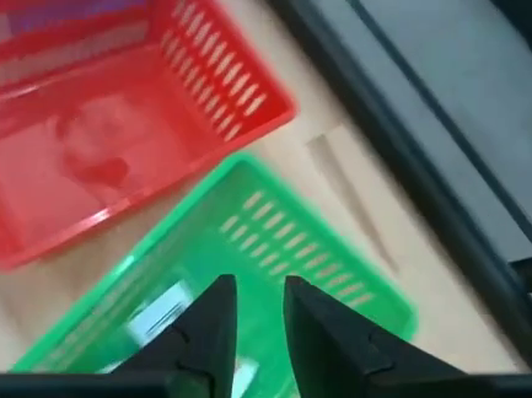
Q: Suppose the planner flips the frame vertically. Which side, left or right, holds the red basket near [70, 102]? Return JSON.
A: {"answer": "left"}
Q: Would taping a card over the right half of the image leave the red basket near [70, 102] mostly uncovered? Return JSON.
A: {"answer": "yes"}
